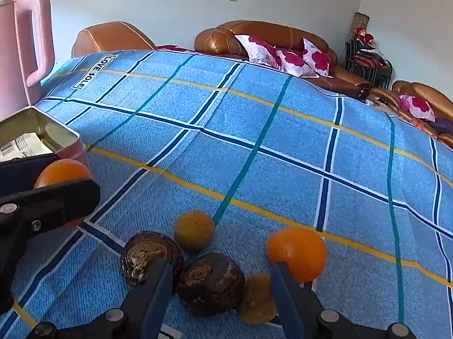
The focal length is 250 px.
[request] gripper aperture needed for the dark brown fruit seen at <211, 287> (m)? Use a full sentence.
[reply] The breadth of the dark brown fruit seen at <211, 287> is about 0.036m.
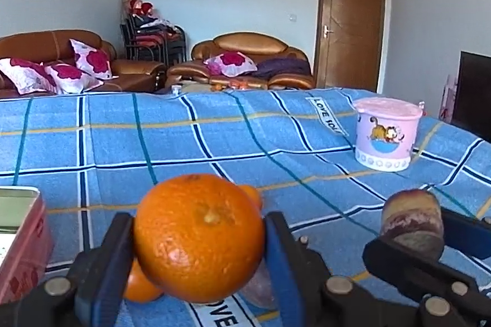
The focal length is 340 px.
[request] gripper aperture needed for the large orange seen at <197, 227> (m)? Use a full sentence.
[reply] The breadth of the large orange seen at <197, 227> is about 0.042m.
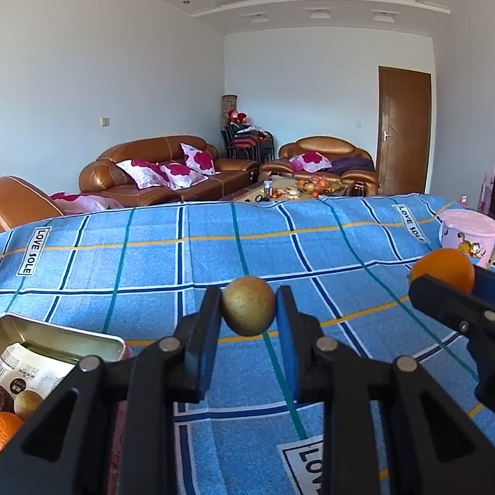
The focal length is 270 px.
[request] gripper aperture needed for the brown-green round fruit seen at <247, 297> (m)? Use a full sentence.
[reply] The breadth of the brown-green round fruit seen at <247, 297> is about 0.023m.
